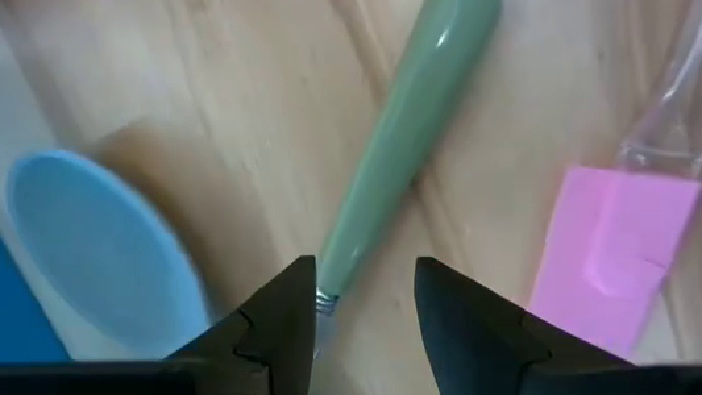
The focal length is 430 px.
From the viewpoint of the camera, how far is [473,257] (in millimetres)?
133

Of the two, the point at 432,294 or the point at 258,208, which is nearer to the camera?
the point at 432,294

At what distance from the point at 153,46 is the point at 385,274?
10.7 cm

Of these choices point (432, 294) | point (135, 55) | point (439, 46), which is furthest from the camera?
point (135, 55)

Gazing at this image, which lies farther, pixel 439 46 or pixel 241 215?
pixel 241 215

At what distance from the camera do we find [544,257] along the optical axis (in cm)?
12.5

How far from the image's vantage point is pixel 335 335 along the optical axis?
0.151 metres

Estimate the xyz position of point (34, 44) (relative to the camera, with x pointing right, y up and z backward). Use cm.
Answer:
(-11.4, 5.5, -14.6)

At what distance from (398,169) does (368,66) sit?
31 millimetres

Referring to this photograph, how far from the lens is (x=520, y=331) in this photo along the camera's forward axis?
69mm

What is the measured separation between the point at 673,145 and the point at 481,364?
0.086 m

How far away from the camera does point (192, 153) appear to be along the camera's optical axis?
0.144m

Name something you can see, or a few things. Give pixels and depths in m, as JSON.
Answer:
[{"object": "pink spatula", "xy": [614, 256], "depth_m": 0.119}, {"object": "light blue spoon bowl", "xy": [102, 256], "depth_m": 0.146}]

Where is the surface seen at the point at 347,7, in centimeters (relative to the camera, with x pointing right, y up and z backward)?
(-0.1, 5.4, -12.2)

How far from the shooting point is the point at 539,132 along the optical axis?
0.120m

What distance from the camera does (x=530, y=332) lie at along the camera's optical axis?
68mm

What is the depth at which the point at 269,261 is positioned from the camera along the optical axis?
14.9 centimetres
